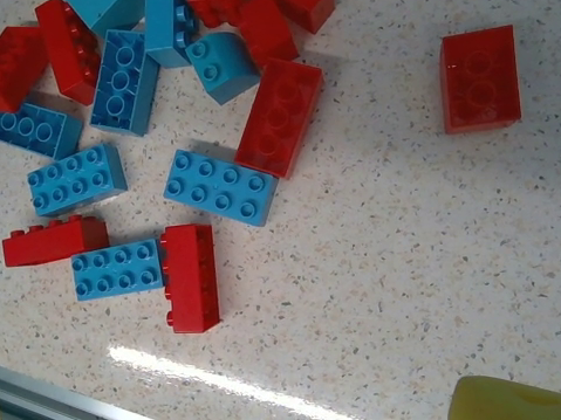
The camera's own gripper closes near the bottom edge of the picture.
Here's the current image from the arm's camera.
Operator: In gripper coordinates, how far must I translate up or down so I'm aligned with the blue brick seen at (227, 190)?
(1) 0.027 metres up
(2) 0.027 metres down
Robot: (2)
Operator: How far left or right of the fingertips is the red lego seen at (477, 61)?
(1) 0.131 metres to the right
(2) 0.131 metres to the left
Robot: (1)
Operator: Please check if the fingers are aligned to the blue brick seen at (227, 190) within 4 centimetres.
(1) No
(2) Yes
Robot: (2)
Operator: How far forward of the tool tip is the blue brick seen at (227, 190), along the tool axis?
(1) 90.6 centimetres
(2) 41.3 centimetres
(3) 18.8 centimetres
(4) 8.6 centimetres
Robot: (3)
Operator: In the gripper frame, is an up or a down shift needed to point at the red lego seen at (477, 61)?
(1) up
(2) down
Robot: (1)
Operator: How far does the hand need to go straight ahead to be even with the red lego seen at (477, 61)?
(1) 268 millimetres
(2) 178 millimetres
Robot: (2)
